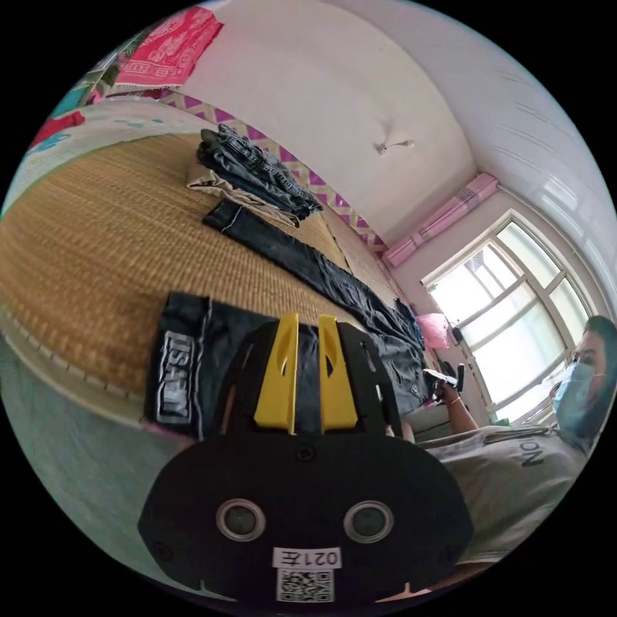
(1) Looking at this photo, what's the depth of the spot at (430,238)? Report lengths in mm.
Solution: Approx. 1970 millimeters.
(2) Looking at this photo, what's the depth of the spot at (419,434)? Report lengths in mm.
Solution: Approx. 1346 millimeters.
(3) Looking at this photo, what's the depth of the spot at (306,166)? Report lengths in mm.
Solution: Approx. 1523 millimeters.
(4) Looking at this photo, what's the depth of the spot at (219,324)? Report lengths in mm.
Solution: Approx. 191 millimeters.
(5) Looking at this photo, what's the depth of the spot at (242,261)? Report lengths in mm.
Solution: Approx. 299 millimeters.
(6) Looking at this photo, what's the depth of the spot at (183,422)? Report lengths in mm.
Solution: Approx. 112 millimeters.
